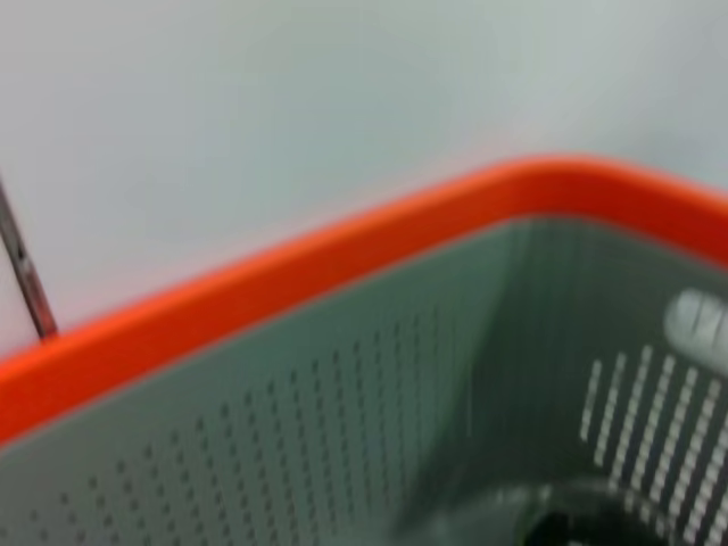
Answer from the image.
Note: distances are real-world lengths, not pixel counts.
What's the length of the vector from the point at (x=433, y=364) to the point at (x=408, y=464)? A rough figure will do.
That's roughly 6 centimetres.
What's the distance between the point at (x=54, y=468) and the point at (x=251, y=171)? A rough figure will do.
Best guess: 12 centimetres.
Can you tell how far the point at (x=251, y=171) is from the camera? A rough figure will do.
It's roughly 23 centimetres from the lens.
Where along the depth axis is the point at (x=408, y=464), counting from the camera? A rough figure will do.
The depth is 35 centimetres.
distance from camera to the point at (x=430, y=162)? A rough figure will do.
About 28 centimetres from the camera.
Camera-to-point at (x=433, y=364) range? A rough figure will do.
It's about 32 centimetres away.
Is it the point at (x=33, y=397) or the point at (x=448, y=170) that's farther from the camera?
The point at (x=448, y=170) is further.
